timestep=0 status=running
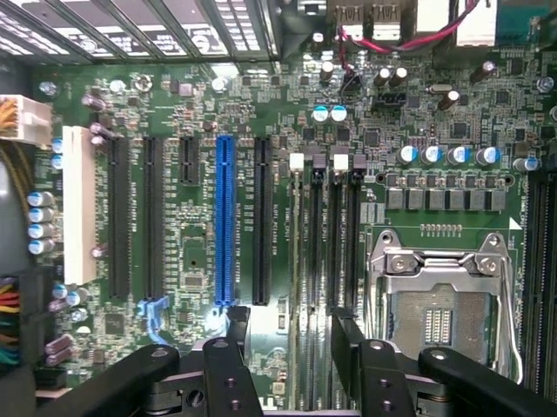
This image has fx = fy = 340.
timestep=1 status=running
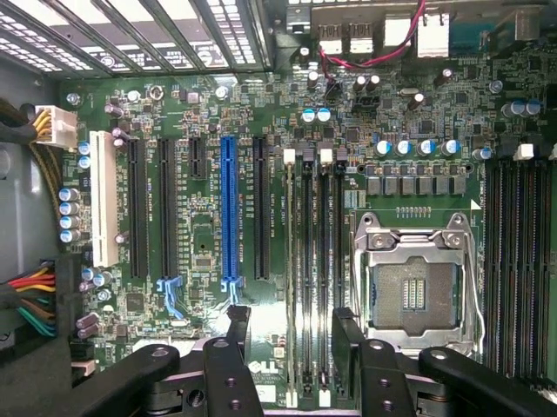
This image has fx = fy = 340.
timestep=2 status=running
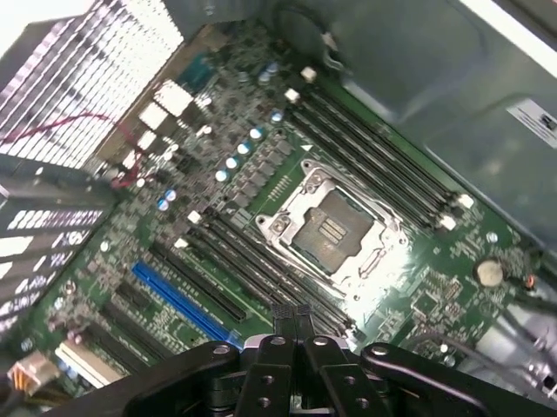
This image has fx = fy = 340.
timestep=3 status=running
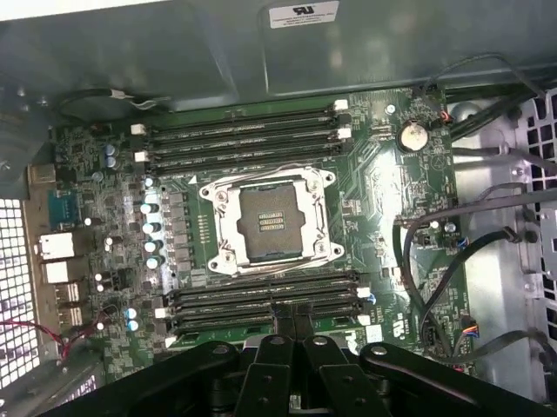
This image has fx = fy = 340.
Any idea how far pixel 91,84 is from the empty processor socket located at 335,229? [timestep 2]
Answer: 185 millimetres
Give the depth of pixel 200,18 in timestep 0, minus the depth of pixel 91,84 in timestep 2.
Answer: -41 millimetres
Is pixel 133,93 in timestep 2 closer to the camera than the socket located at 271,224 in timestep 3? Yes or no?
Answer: Yes
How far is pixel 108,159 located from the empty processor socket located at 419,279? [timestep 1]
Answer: 211 millimetres
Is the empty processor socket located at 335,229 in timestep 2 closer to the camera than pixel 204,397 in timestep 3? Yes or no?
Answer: No
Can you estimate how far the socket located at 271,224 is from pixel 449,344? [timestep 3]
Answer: 163 millimetres
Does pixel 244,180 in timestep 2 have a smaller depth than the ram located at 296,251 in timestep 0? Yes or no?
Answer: No
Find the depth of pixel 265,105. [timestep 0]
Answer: 188 millimetres
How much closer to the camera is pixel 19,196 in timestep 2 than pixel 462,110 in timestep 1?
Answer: 45 millimetres
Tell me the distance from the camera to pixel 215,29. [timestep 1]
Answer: 165 millimetres
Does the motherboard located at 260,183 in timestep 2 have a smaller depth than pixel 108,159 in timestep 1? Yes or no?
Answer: No
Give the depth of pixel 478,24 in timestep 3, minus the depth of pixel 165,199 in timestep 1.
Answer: -50 millimetres
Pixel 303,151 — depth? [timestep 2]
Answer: 267 millimetres
